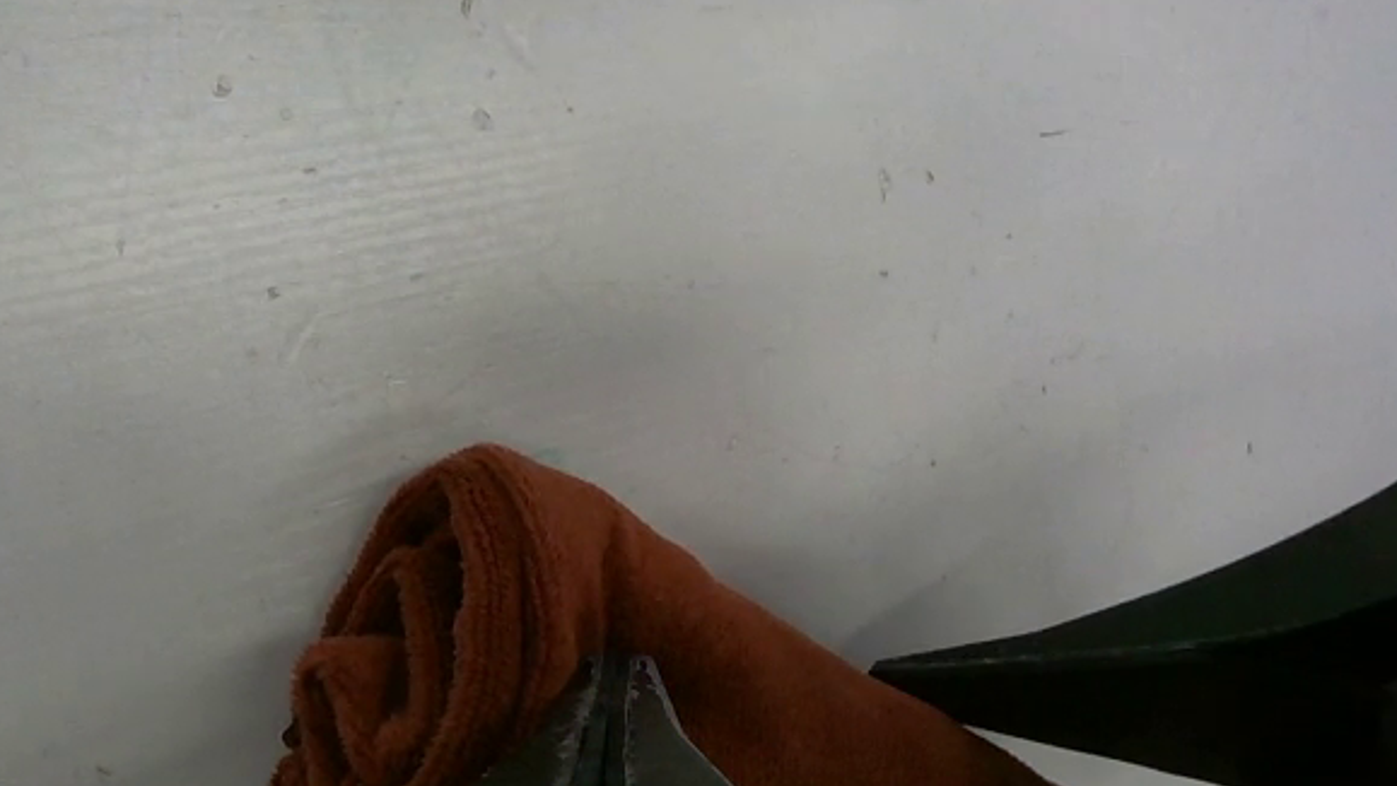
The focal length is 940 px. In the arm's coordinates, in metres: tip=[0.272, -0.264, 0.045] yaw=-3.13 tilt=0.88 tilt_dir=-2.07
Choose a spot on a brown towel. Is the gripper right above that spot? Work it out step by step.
Brown towel: pixel (498, 572)
Spot straight below the gripper: (530, 625)
Offset right in the image ~ -0.021 m
Offset up in the image ~ 0.017 m
Image right, in the arm's axes = (cos(yaw), sin(yaw)) = (cos(-3.13), sin(-3.13)) = (-1.000, -0.012)
Image up, in the arm's axes = (-sin(yaw), cos(yaw)) = (0.012, -1.000)
Move = offset right * image right + offset up * image up = -0.021 * (-1.000, -0.012) + 0.017 * (0.012, -1.000) = (0.021, -0.017) m
Target = tip + move = (0.272, -0.264) + (0.021, -0.017) = (0.293, -0.281) m
Distance to move = sqrt(0.021**2 + (-0.017)**2) = 0.027 m
Lined up (within 0.02 m)? 0.027 >= 0.02, so no
